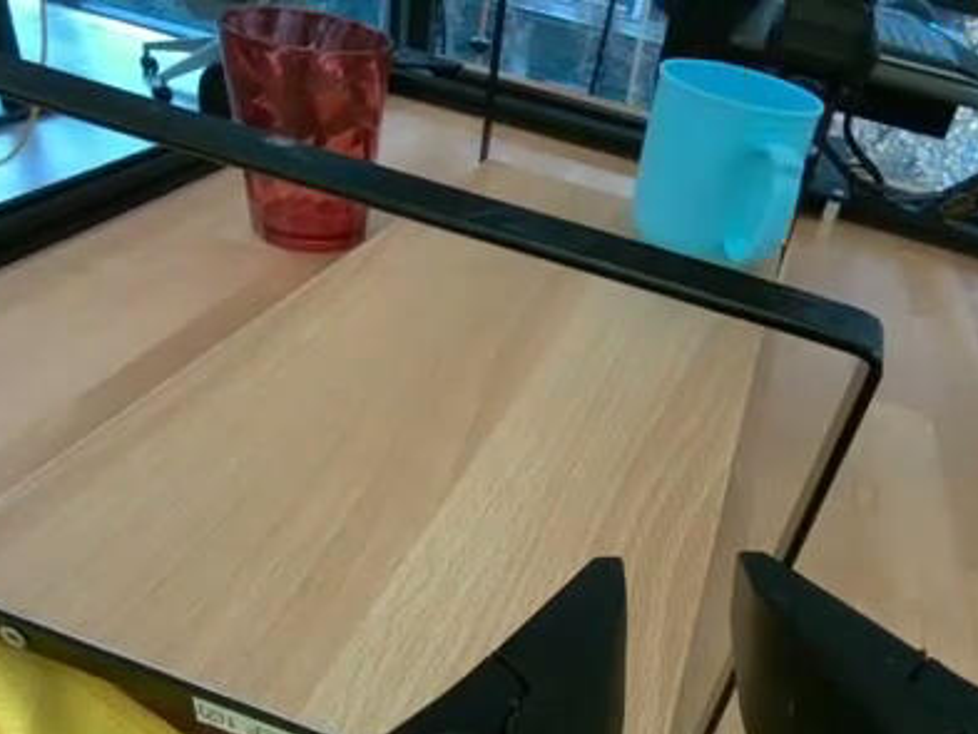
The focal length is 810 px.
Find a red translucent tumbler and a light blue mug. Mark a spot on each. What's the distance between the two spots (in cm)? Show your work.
Red translucent tumbler: pixel (304, 58), depth ≈ 41.4 cm
Light blue mug: pixel (730, 128), depth ≈ 37.6 cm
Difference in the image plane ≈ 22.0 cm
Depth difference = 41.4 - 37.6 = 3.8 cm
Total distance = √(difference in the image plane² + depth difference²) = √(22.0² + 3.8²) = 22.3 cm
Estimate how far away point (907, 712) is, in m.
0.063
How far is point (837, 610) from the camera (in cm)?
8.5
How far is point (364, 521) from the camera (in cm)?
24.7
